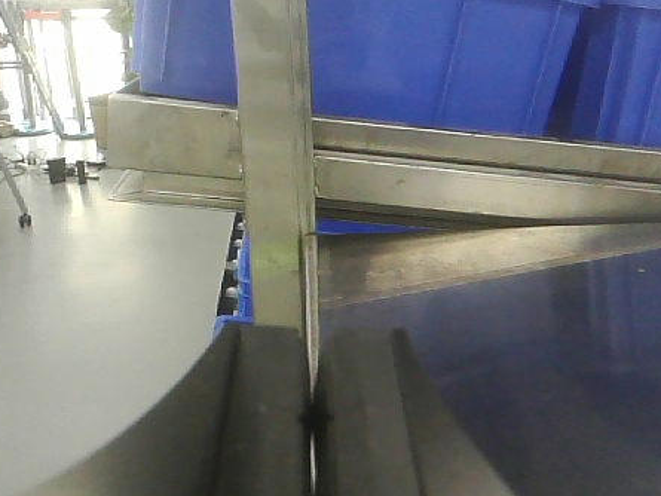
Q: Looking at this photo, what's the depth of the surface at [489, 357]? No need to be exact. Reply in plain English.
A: The z-distance from the camera to the surface at [489, 357] is 46 cm.
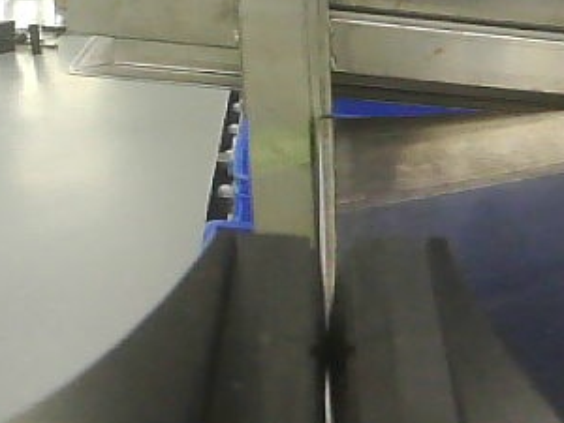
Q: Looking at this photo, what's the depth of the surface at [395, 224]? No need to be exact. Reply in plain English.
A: The z-distance from the camera to the surface at [395, 224] is 50 cm.
